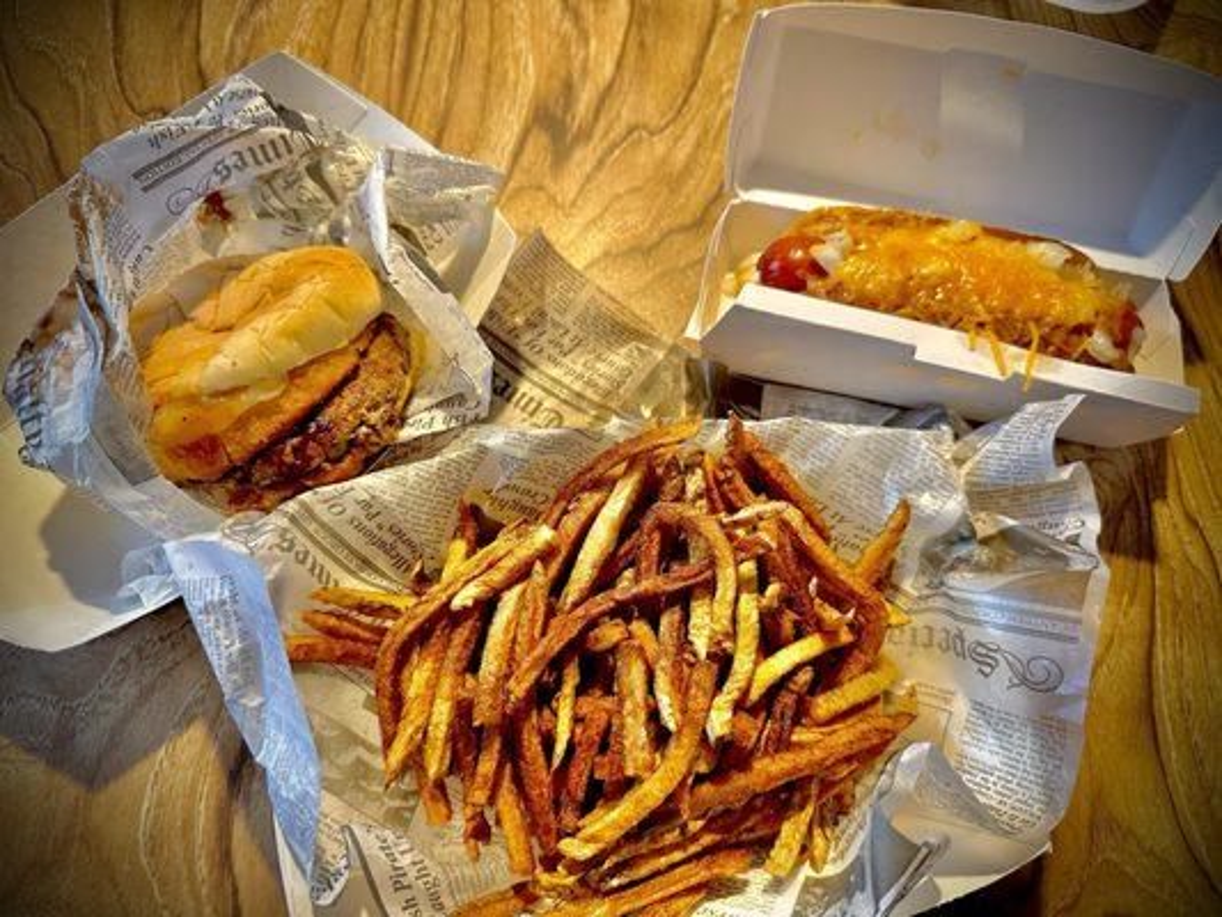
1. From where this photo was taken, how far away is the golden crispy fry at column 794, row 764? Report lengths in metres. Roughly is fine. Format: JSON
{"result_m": 0.41}
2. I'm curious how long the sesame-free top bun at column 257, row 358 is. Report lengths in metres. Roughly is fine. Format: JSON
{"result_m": 0.11}
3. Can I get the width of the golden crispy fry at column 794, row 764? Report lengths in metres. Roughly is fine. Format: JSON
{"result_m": 0.01}
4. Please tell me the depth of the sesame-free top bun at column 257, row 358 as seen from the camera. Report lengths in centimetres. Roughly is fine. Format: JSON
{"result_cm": 47}
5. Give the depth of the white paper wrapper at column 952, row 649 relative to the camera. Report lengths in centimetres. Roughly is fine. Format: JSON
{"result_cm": 46}
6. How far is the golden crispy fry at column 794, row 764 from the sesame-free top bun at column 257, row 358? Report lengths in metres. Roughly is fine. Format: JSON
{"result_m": 0.24}
